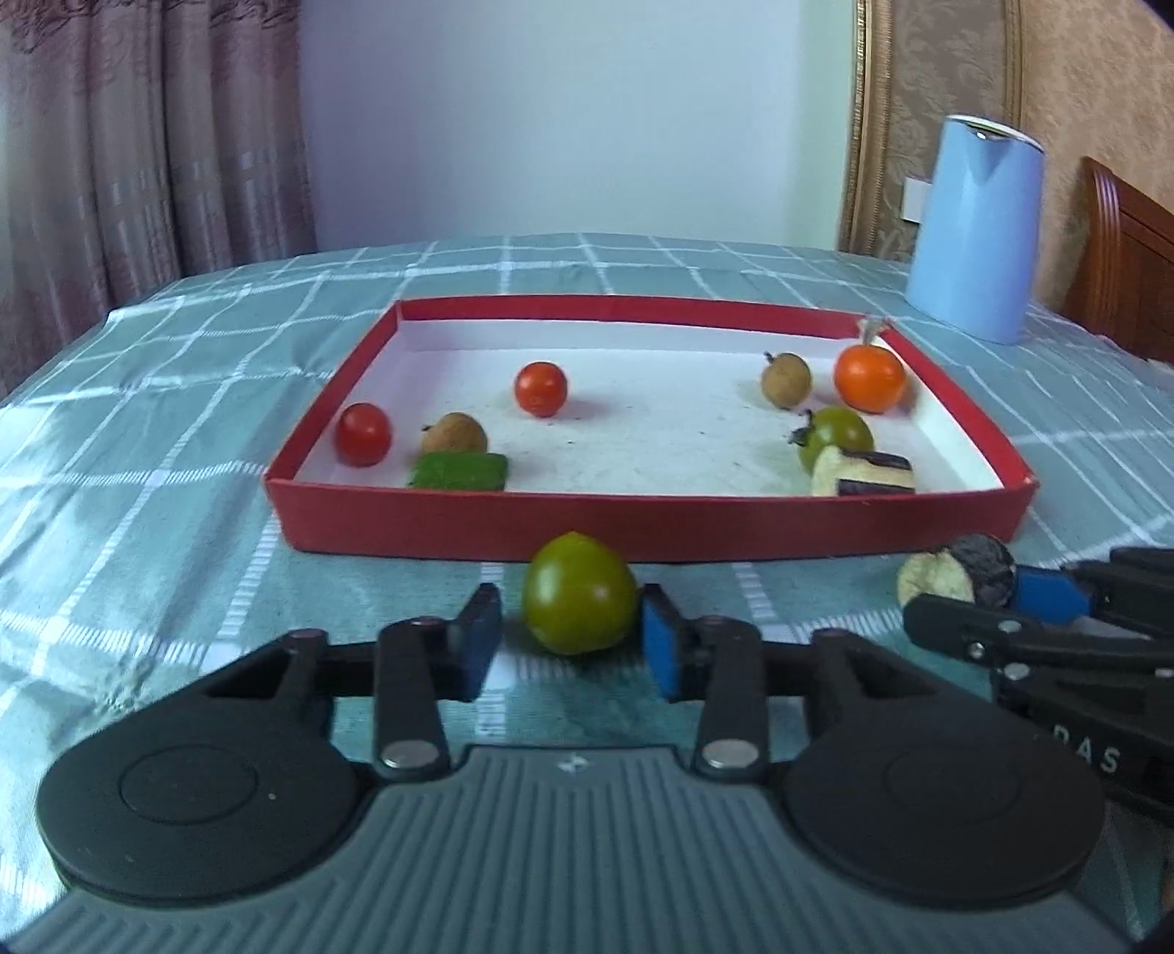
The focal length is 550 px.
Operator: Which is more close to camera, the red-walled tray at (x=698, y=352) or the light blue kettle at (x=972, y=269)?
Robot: the red-walled tray
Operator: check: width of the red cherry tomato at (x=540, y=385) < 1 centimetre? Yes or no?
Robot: no
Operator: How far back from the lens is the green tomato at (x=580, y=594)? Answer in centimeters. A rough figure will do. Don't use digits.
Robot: fourteen centimetres
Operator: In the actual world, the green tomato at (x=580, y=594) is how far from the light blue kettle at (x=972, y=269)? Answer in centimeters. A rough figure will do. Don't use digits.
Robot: fifty-five centimetres
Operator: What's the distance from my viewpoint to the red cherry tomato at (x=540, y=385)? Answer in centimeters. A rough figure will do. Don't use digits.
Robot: twenty-six centimetres
